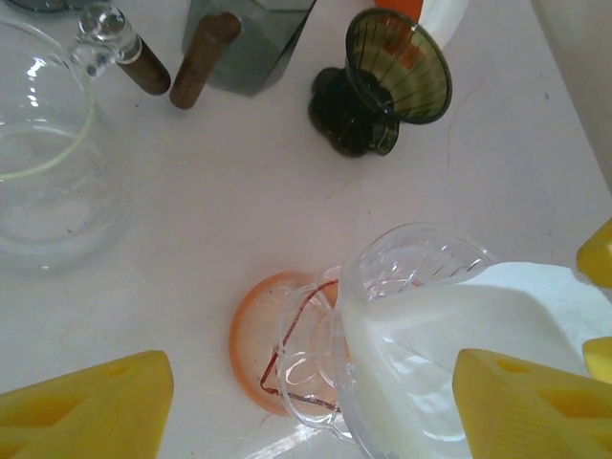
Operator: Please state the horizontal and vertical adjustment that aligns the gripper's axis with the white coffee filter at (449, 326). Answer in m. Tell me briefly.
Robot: You'd move 0.051 m to the right and 0.020 m down.
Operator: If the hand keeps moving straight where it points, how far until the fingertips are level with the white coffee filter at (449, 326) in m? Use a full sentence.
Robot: Measured along the approach axis, the fingertips are short of the white coffee filter at (449, 326) by 0.040 m.
